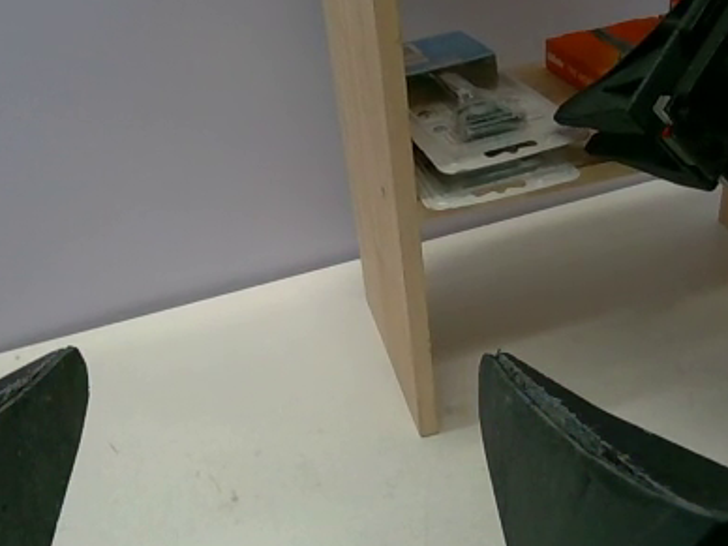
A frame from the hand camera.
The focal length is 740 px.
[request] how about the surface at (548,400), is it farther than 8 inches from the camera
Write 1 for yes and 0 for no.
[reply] 0
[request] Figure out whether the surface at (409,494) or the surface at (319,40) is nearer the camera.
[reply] surface at (409,494)
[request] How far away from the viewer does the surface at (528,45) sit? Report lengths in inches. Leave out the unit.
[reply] 29.2
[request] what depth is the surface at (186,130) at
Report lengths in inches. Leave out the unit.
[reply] 27.5
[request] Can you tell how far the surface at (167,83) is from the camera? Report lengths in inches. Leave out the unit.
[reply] 26.4
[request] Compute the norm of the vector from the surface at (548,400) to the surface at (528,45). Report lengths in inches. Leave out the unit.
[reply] 27.0
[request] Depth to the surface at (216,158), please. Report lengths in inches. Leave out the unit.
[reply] 28.4
